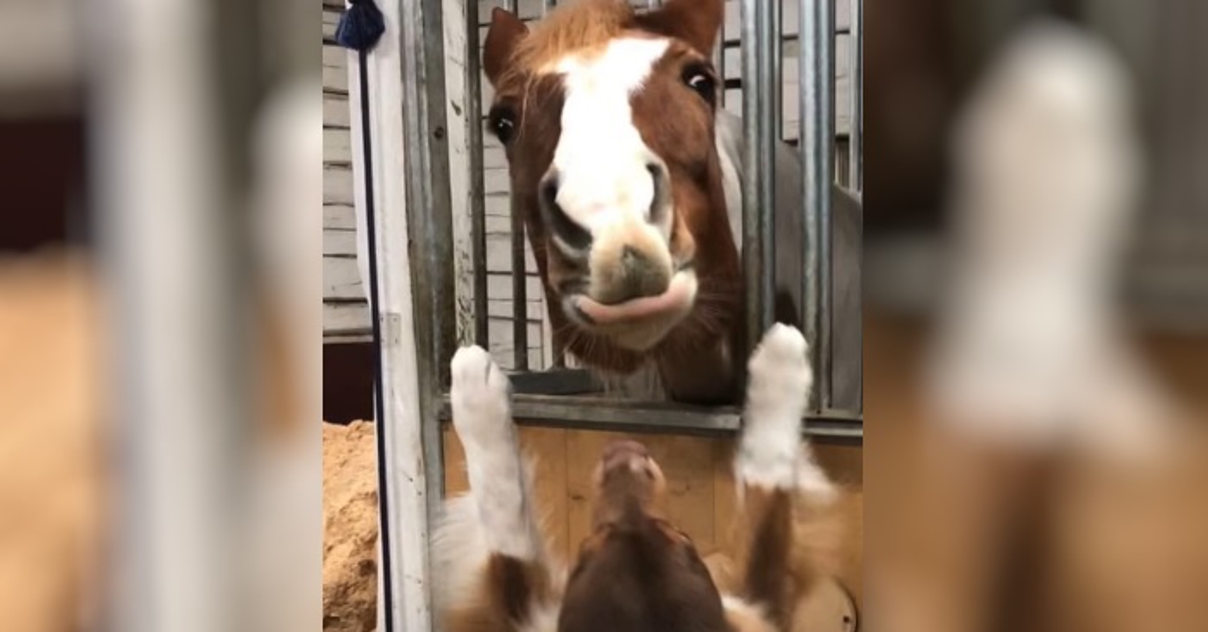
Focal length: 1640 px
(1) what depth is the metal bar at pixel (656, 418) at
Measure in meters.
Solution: Roughly 1.878 m
